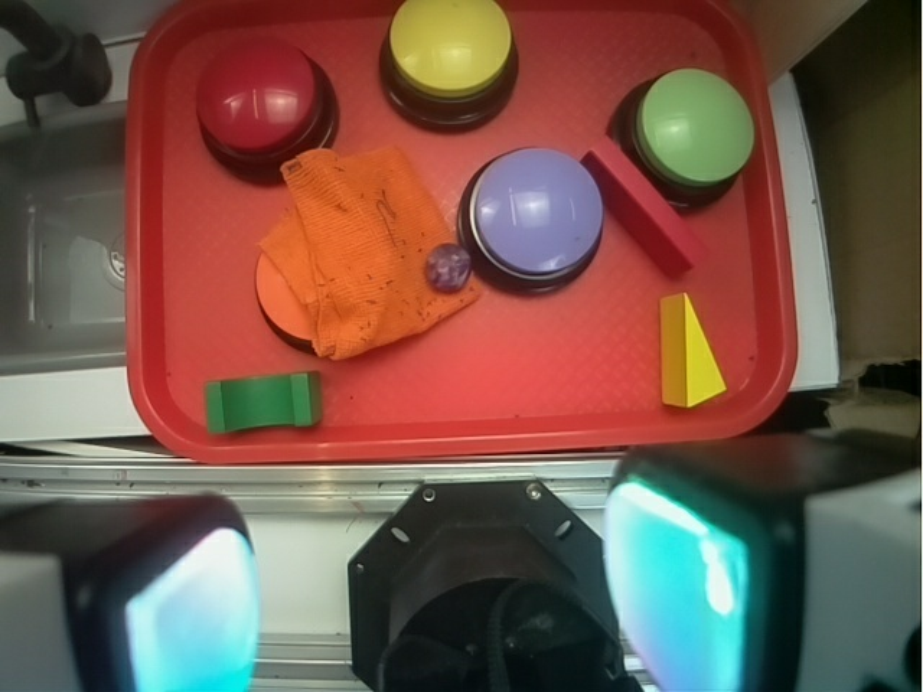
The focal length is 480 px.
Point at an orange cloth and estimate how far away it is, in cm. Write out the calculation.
Pixel: (362, 245)
Endpoints: (310, 151), (406, 335)
Apparent span = sqrt((406 - 310)^2 + (335 - 151)^2) = 208 px
Physical span ≈ 10.4 cm
Distance = focal length * physical span / apparent span = 480 * 10.4 / 208 = 24.0 cm
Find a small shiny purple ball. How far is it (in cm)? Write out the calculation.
Pixel: (449, 265)
Endpoints: (448, 244), (448, 293)
Apparent span = 293 - 244 = 49 px
Physical span ≈ 2.7 cm
Distance = focal length * physical span / apparent span = 480 * 2.7 / 49 = 26.4 cm
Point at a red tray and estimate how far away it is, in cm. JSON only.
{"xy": [434, 391], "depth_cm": 28.6}
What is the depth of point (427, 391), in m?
0.286
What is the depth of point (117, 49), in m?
0.292
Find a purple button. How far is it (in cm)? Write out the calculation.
Pixel: (534, 215)
Endpoints: (482, 170), (589, 260)
Apparent span = sqrt((589 - 482)^2 + (260 - 170)^2) = 140 px
Physical span ≈ 7.8 cm
Distance = focal length * physical span / apparent span = 480 * 7.8 / 140 = 26.7 cm
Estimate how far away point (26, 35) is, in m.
0.235
